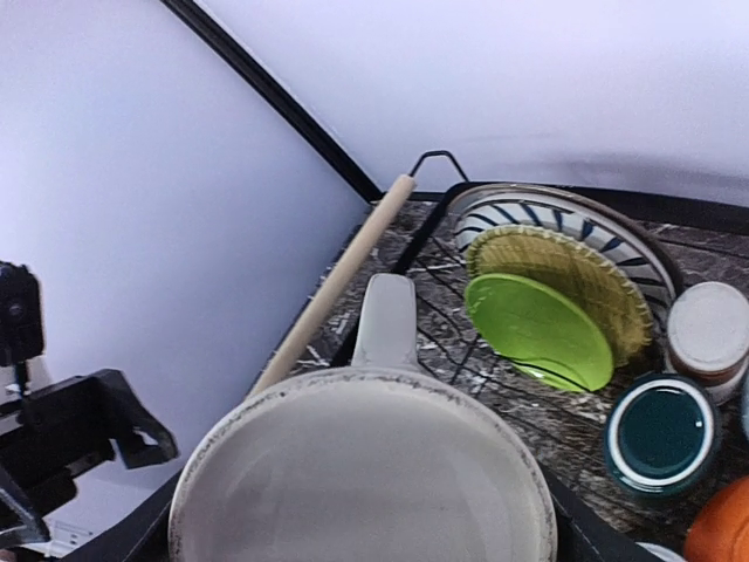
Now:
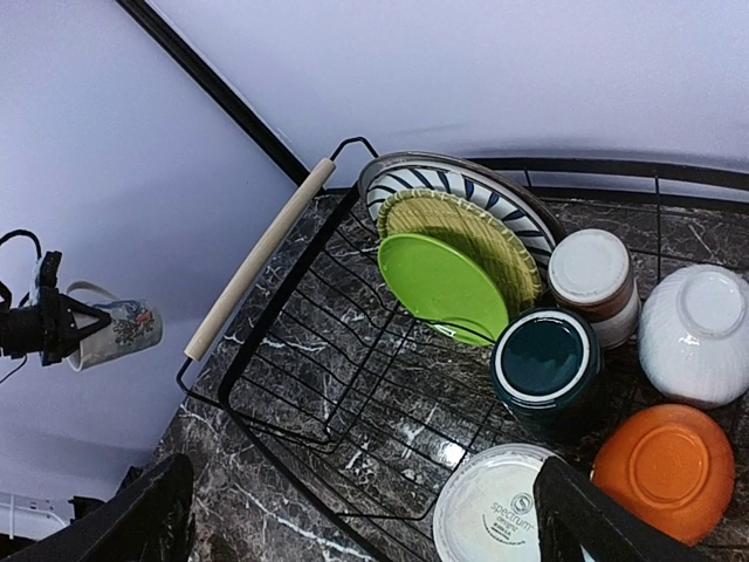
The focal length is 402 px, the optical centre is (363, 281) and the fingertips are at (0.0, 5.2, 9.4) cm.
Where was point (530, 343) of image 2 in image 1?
[649, 416]
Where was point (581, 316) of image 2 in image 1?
[701, 386]
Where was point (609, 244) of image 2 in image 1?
[734, 303]
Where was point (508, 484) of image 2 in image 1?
out of view
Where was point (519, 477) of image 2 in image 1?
out of view
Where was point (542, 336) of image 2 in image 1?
[662, 409]
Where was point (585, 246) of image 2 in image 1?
[710, 305]
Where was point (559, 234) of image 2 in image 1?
[679, 284]
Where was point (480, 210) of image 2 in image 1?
[600, 257]
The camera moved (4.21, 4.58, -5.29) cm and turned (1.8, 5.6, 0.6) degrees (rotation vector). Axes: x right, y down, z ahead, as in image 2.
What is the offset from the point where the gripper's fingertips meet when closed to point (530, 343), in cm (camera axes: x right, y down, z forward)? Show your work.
Match in image 1: (649, 416)
Lens distortion: too large to triangulate
Estimated depth: about 26.6 cm
Right of the camera: about 11.9 cm
Down from the camera: about 4.4 cm
Offset = (right, down, depth) - fingertips = (11.9, 4.4, 26.6) - (0.0, 5.2, 9.4) = (11.9, -0.8, 17.2) cm
Would closing now pinch that exact spot? no
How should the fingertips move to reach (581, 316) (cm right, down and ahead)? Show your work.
Match in image 1: (701, 386)
Lens distortion: too large to triangulate
Estimated depth: about 27.0 cm
Right of the camera: about 16.3 cm
Down from the camera: about 2.6 cm
Offset = (right, down, depth) - fingertips = (16.3, 2.6, 27.0) - (0.0, 5.2, 9.4) = (16.3, -2.6, 17.6) cm
Would closing now pinch that exact spot? no
